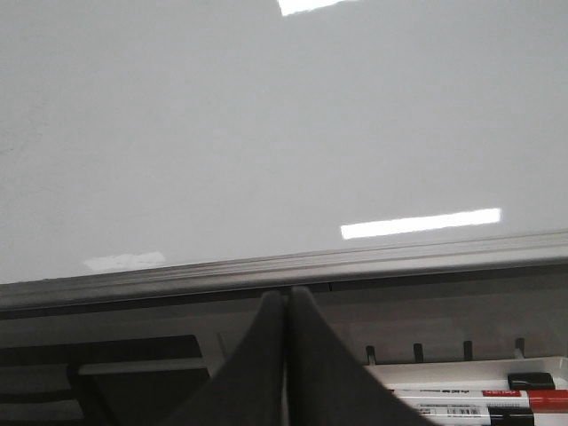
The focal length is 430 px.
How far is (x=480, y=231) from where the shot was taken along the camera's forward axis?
0.919 ft

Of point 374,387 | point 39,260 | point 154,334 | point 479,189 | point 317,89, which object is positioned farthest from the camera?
point 154,334

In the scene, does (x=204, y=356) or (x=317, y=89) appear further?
(x=204, y=356)

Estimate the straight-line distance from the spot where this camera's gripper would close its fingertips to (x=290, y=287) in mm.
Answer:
190

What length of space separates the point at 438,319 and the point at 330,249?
4.56 inches

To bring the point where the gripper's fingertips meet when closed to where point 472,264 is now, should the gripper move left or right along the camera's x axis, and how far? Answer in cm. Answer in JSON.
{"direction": "right", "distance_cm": 11.6}

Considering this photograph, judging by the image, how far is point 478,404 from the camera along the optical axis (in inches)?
13.46

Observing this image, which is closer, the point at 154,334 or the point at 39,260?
the point at 39,260

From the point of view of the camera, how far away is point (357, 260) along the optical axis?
29.4 cm

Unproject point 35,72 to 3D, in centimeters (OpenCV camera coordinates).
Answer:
(-21.3, -11.1, 37.1)

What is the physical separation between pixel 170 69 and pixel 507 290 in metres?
0.303

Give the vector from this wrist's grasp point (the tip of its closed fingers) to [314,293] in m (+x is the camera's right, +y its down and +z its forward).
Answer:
(0.019, 0.033, 0.197)

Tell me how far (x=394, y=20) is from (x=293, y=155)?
11.7 cm

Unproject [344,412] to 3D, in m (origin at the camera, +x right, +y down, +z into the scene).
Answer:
(0.008, 0.030, 0.064)

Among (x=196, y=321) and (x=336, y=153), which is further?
(x=196, y=321)

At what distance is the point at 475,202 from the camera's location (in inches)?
11.09

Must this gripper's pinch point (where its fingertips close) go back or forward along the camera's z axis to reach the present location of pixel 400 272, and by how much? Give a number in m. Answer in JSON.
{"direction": "forward", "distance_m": 0.168}

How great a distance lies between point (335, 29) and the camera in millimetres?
315

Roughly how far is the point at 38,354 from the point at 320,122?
0.355 m

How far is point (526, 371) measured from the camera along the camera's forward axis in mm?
356

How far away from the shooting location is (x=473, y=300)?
1.073 ft

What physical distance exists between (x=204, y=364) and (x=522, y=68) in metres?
0.347

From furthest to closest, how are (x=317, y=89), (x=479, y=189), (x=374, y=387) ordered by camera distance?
(x=317, y=89) → (x=479, y=189) → (x=374, y=387)

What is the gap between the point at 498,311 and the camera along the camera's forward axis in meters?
0.333

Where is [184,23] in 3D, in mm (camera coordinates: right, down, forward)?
(-81, -141, 344)

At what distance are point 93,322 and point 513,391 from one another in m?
0.347

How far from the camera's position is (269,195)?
0.314 m
